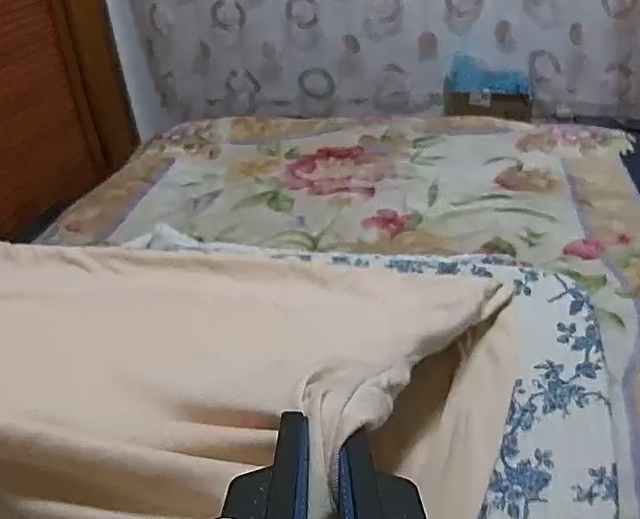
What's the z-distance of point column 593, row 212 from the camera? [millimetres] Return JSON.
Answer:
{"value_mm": 974}
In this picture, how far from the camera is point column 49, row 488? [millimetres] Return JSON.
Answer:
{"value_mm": 139}
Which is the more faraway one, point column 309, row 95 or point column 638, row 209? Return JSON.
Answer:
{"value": "point column 309, row 95"}
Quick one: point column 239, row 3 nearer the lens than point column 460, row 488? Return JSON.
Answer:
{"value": false}
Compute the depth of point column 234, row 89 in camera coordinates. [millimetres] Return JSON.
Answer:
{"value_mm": 2257}
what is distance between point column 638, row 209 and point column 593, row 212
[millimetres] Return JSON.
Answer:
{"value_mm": 114}
